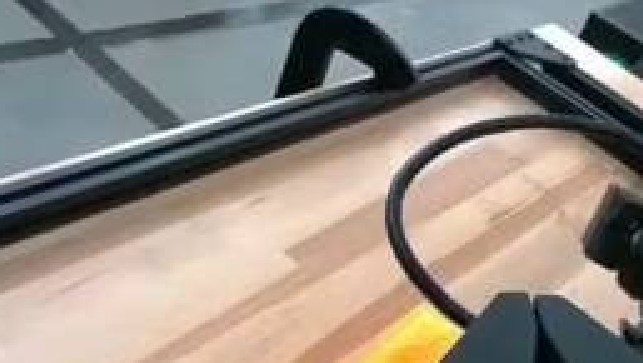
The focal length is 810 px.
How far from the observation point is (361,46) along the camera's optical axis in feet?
1.970

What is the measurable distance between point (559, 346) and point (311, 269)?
36.5 cm

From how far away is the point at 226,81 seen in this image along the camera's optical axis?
229.5 cm

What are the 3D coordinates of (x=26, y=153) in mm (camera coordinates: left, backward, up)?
(606, -1842, 57)

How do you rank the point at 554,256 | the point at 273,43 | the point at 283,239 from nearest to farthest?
the point at 283,239
the point at 554,256
the point at 273,43

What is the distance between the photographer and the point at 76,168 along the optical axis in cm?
44.1

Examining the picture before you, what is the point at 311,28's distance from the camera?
0.620 metres

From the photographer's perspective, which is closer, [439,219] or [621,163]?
[439,219]

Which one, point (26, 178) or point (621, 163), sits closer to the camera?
point (26, 178)

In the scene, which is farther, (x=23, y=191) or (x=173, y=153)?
(x=173, y=153)

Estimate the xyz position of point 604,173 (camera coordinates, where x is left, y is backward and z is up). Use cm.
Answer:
(-22.4, -61.6, 0.6)

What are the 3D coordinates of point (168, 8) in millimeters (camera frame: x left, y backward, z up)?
(436, -2532, 511)

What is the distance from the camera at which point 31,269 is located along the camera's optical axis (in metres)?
0.400

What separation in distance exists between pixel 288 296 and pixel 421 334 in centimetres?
7.1

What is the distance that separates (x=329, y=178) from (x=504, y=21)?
2.851 meters

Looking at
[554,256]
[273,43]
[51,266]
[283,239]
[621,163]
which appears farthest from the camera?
[273,43]

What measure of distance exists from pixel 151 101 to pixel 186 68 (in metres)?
0.205

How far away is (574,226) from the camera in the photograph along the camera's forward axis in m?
0.546

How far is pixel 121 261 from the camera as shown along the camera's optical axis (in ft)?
1.369

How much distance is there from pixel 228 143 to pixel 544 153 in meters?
0.257

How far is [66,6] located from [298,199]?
2.067m

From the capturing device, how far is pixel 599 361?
78mm

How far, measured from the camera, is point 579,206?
57.0 cm
